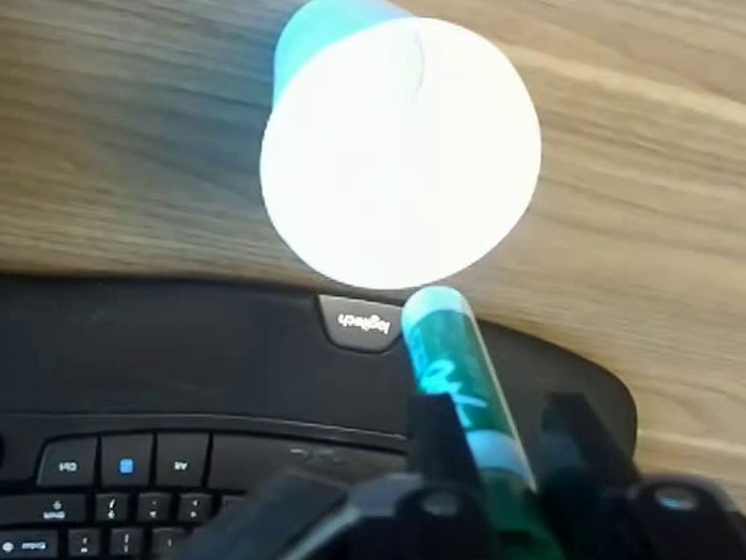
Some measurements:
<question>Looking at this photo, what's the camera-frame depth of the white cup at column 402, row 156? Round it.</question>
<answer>The camera depth at the white cup at column 402, row 156 is 12 in.</answer>
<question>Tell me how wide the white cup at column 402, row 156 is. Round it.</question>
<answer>From the image, the width of the white cup at column 402, row 156 is estimated at 3 in.</answer>
